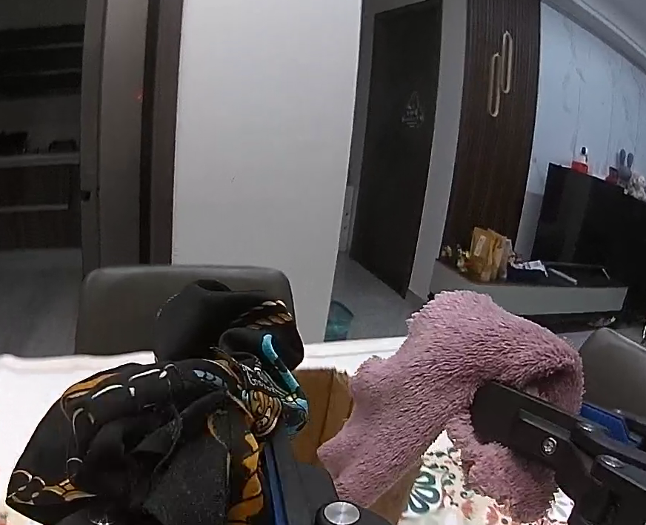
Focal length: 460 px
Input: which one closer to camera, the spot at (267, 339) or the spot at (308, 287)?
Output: The spot at (267, 339) sits closer.
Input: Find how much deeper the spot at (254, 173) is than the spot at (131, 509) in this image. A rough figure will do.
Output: 139 centimetres.
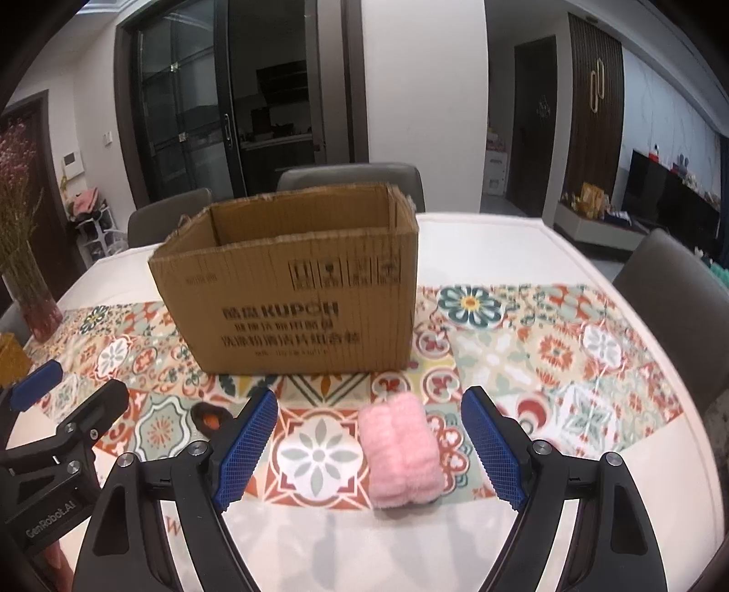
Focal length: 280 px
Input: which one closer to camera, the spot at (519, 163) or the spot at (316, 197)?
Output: The spot at (316, 197) sits closer.
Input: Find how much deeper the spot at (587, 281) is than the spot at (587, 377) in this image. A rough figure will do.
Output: 15 centimetres.
